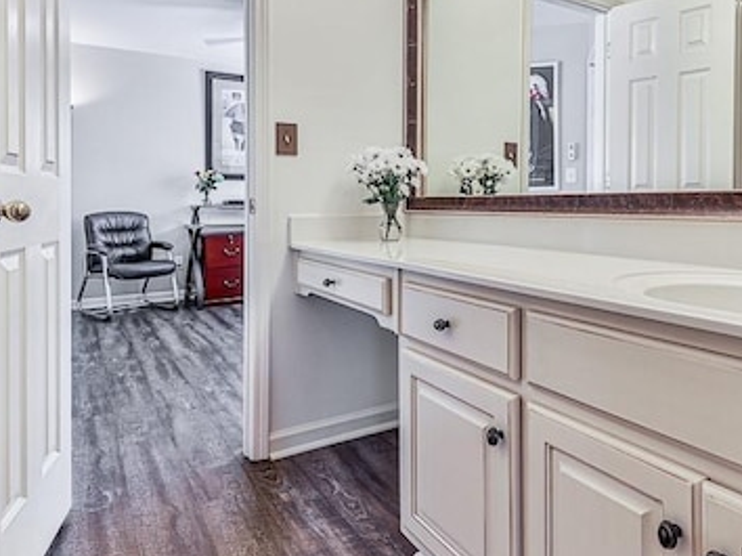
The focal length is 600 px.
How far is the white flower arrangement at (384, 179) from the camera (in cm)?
209.4
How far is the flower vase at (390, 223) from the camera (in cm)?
216.6
